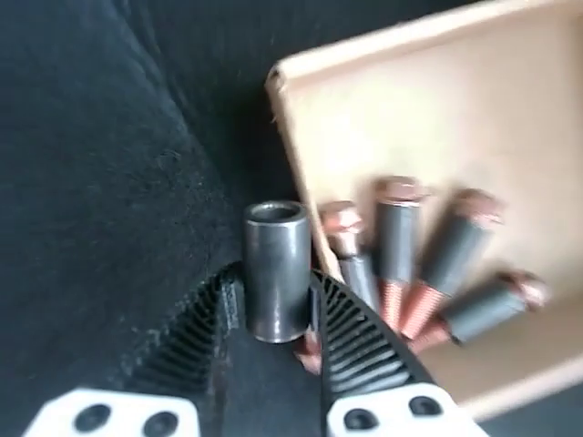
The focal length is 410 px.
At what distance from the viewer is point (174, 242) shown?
191mm

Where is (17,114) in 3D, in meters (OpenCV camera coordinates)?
(-0.116, -0.043, 0.168)

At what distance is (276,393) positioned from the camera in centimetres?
21.8

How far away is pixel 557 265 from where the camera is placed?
228mm

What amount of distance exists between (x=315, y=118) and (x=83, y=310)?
13.9 cm

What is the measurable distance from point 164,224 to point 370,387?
0.435 ft

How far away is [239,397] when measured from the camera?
0.214 meters

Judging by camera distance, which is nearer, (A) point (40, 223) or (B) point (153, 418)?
(B) point (153, 418)

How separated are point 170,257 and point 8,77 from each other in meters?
0.097

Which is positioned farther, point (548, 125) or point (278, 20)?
point (548, 125)

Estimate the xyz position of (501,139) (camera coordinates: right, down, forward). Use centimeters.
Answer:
(10.0, -4.0, 20.6)

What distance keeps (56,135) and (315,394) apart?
6.99 inches

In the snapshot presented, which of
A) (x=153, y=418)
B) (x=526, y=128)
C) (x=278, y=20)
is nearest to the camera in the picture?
(x=153, y=418)

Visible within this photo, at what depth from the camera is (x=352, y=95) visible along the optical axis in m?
0.188

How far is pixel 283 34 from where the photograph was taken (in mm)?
178

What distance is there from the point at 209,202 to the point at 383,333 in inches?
4.51

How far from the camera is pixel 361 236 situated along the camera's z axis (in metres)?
0.204

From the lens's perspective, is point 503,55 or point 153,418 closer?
point 153,418

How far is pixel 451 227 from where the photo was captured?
0.208 metres

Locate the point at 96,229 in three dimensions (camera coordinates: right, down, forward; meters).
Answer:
(-0.091, 0.005, 0.184)

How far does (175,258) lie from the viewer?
0.193 m

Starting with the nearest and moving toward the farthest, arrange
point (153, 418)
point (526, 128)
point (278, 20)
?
point (153, 418), point (278, 20), point (526, 128)
